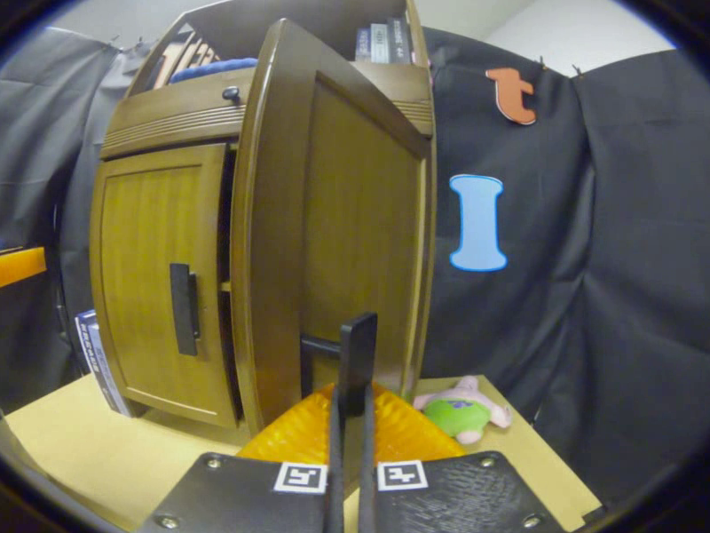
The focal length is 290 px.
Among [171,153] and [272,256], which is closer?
[272,256]

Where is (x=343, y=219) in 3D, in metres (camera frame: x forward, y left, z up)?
(0.214, 0.009, 0.040)

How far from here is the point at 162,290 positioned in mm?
353

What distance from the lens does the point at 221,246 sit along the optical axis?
35.5 cm

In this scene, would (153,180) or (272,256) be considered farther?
(153,180)

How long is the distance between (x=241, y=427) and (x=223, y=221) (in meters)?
0.394

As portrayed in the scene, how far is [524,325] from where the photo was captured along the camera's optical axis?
806 millimetres

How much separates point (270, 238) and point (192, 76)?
18.21 inches

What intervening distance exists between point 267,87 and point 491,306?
2.777 ft

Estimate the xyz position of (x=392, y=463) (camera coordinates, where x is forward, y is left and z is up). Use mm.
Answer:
(70, -12, -72)

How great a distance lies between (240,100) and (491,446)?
820 millimetres

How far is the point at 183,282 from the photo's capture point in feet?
1.033

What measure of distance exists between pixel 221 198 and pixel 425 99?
0.324m

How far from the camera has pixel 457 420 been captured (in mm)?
450

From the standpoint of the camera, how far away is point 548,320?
809mm

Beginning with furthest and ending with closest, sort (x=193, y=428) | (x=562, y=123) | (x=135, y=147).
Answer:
(x=562, y=123), (x=193, y=428), (x=135, y=147)

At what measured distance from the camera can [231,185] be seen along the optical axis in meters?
0.359

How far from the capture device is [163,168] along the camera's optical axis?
331 mm

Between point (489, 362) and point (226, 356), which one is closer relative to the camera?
point (226, 356)

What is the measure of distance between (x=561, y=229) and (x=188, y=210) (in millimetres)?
1024

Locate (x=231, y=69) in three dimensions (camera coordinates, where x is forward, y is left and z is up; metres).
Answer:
(0.333, 0.205, 0.374)

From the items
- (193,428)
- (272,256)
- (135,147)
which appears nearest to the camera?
(272,256)

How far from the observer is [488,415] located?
451 mm
